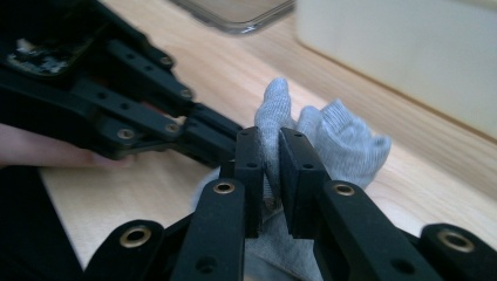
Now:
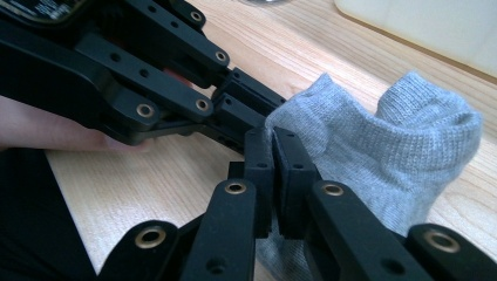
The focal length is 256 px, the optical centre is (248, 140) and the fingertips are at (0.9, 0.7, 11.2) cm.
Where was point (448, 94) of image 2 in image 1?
[357, 119]
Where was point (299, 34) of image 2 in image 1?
[265, 63]
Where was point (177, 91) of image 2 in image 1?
[151, 119]
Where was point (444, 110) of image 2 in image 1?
[357, 131]
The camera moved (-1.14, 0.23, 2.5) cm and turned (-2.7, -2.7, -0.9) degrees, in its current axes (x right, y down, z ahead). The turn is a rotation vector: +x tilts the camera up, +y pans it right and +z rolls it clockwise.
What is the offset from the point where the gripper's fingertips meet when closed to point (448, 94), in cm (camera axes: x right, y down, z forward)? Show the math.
Match in image 1: (357, 119)
Lens distortion: small
Without the rotation = (357, 119) rotated by (2.7, 2.7, 0.9) degrees = (373, 108)
Disparity in x = 373 - 448 = -75 px
Pixels from centre = 373 - 248 = 125 px
Depth = (focal length * move right - pixels from centre * move ahead) / disparity = (256 * (-1.14) - 125 * 2.5) / (-75) = (-291.84 - 312.5) / (-75) = -604.34 / (-75) = 8.1 cm
Right of the camera = (x - centre x) * depth / focal length = (448 - 248) * 8.1 / 256 = 6.3 cm
Down from the camera = (y - centre y) * depth / focal length = (94 - 140) * 8.1 / 256 = -1.5 cm
Offset = (right, down, depth) - fingertips = (6.3, -1.5, 8.1) - (0.9, 0.7, 11.2) = (5.4, -2.2, -3.1) cm
Between the fingers? no
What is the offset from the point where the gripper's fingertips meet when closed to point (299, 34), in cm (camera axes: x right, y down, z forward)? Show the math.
Match in image 1: (265, 63)
Lens distortion: small
Without the rotation = (265, 63) rotated by (2.7, 2.7, 0.9) degrees = (279, 50)
Disparity in x = 279 - 299 = -20 px
Pixels from centre = 279 - 248 = 31 px
Depth = (focal length * move right - pixels from centre * move ahead) / disparity = (256 * (-1.14) - 31 * 2.5) / (-20) = (-291.84 - 77.5) / (-20) = -369.34 / (-20) = 18.5 cm
Right of the camera = (x - centre x) * depth / focal length = (299 - 248) * 18.5 / 256 = 3.7 cm
Down from the camera = (y - centre y) * depth / focal length = (34 - 140) * 18.5 / 256 = -7.7 cm
Offset = (right, down, depth) - fingertips = (3.7, -7.7, 18.5) - (0.9, 0.7, 11.2) = (2.8, -8.4, 7.3) cm
Between the fingers? no
